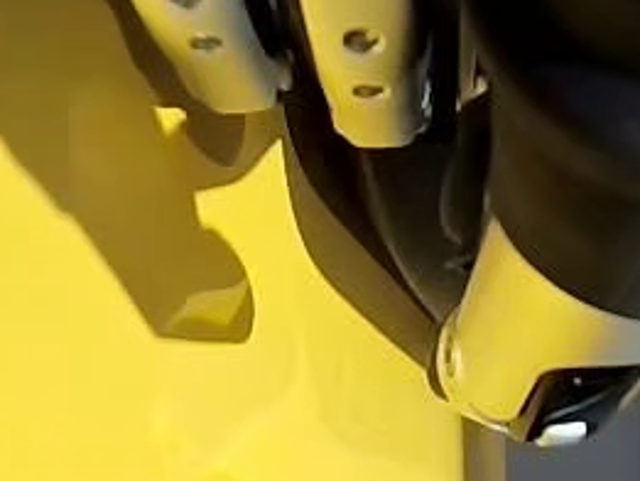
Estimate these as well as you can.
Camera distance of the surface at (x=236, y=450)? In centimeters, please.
17.2 centimeters

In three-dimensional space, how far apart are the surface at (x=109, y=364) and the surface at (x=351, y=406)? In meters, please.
0.062 meters

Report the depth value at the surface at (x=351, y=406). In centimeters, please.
18.5 centimeters

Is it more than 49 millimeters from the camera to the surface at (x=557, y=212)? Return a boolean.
true

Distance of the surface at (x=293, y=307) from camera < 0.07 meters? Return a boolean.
false

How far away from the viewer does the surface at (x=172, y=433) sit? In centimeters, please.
15.9 centimeters

